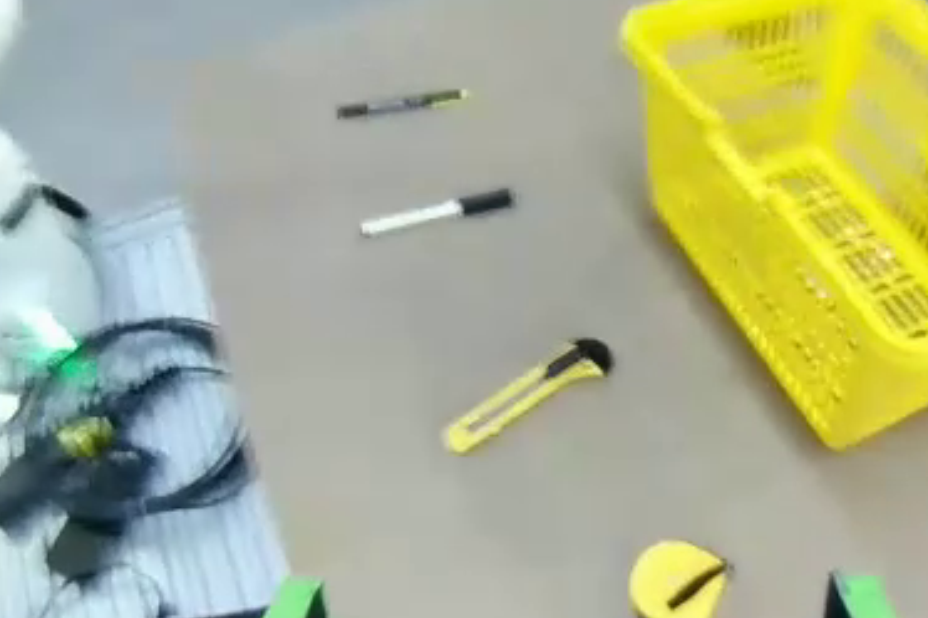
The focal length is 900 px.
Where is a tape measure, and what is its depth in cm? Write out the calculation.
Pixel: (678, 589)
Endpoints: (632, 566), (715, 607)
Span in the image = √((715 − 632)² + (607 − 566)²) = 93 px
Actual span ≈ 6.0 cm
Distance from the camera = focal length × actual span / span in the image = 900 × 6.0 / 93 = 58.1 cm
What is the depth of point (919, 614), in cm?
57.5
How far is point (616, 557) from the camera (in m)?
0.60
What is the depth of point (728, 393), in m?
0.68
